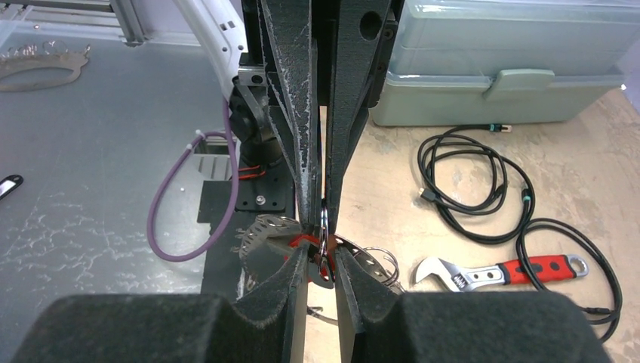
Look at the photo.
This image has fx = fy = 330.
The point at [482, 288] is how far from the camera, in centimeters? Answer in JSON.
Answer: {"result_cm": 42.9}
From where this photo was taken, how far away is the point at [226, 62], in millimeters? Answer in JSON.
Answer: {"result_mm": 372}
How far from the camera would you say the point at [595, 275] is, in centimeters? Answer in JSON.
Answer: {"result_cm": 45.9}
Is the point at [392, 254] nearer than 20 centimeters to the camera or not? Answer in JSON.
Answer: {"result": false}
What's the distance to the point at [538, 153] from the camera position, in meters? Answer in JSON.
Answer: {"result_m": 0.577}
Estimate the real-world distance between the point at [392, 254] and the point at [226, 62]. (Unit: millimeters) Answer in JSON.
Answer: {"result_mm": 318}
